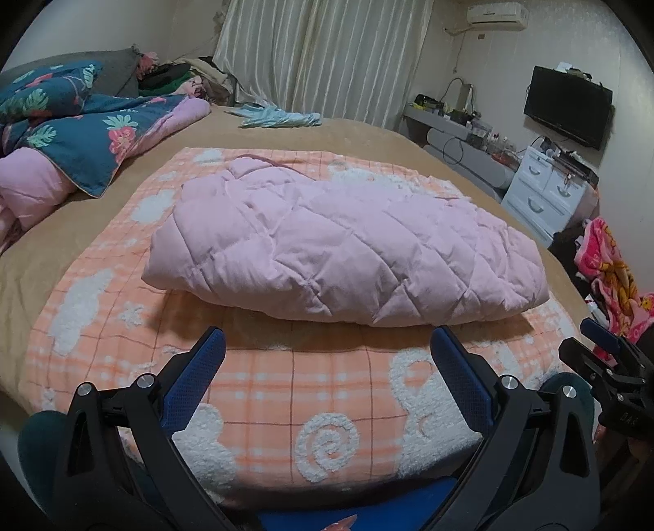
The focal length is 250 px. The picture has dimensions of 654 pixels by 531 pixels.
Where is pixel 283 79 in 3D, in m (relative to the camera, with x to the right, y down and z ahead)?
(-0.467, -1.953, 2.172)

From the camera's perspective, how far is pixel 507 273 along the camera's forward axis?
0.316 meters

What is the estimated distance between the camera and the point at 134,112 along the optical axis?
0.578 meters

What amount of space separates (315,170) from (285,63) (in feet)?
7.636

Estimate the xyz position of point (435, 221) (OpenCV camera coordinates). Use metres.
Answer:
(0.154, -0.054, 0.331)

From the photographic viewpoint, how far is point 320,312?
23.7 cm

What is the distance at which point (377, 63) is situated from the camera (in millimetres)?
2169

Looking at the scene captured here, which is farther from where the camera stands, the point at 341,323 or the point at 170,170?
the point at 170,170

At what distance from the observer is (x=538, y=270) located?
1.002 ft

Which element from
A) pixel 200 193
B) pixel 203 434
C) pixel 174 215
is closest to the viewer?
pixel 203 434

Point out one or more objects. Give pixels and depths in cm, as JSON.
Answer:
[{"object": "folded pink quilted coat", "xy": [347, 245], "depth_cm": 25.2}]

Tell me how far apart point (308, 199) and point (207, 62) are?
2.792 m

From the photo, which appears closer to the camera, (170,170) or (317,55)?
(170,170)

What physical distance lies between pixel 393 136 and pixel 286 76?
5.137ft

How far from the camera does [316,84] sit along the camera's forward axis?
2.283 metres

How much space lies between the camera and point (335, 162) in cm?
74.7

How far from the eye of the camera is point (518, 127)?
1.463 meters

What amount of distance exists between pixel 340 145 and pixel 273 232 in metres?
0.864
